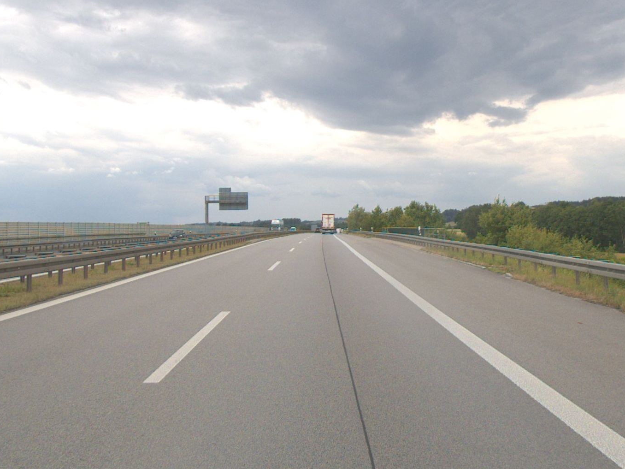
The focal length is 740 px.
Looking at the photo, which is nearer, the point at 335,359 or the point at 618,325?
the point at 335,359

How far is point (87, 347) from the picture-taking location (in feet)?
31.1

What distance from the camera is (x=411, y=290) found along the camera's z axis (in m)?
17.6

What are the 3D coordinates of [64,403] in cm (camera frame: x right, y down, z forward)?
(-215, 139, 654)

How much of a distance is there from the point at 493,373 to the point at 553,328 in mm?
3750

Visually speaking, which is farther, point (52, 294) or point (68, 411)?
point (52, 294)

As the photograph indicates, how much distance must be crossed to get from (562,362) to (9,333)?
751 cm

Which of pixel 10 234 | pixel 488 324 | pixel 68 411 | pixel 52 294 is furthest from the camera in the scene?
pixel 10 234

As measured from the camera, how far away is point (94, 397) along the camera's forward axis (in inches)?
265

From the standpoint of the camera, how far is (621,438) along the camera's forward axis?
5.36 meters

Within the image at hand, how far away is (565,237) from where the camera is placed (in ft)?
128

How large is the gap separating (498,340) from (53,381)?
18.6 ft

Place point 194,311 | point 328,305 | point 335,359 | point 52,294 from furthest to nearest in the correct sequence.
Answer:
point 52,294 > point 328,305 > point 194,311 > point 335,359

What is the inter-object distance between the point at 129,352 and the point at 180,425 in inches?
139

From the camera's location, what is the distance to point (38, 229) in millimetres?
60571

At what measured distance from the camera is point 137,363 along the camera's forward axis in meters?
8.40

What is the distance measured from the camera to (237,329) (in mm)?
10974

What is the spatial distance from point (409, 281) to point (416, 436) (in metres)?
14.6

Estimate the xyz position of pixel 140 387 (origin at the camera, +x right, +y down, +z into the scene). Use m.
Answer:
(-1.62, 1.37, 7.08)

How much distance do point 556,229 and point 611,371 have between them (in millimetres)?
30365

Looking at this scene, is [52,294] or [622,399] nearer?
[622,399]

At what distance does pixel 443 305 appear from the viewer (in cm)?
1438

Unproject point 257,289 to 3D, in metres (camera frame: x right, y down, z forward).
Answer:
(-1.31, 1.25, 17.84)
